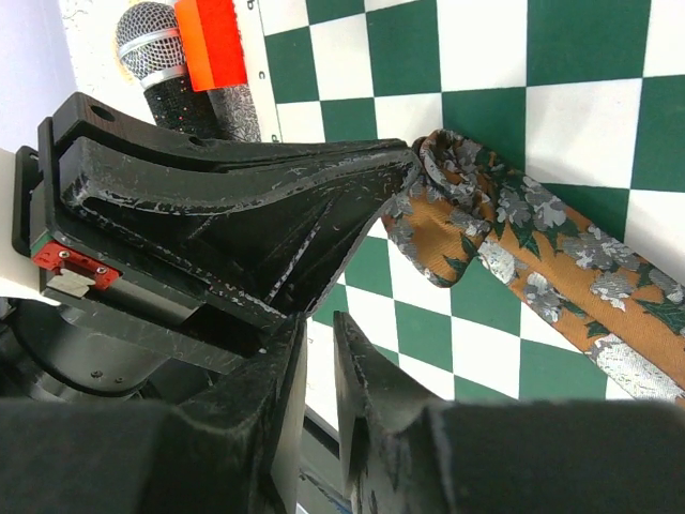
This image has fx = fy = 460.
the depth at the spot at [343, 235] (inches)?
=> 7.2 in
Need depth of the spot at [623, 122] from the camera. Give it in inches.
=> 6.4 in
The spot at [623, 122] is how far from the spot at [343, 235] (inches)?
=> 4.1 in
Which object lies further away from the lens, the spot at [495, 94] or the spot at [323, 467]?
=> The spot at [323, 467]
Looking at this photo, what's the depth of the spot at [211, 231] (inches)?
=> 5.9 in
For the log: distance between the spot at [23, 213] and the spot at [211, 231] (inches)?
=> 2.1 in
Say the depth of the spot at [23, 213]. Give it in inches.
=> 4.7 in
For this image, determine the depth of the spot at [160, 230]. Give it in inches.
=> 5.2 in
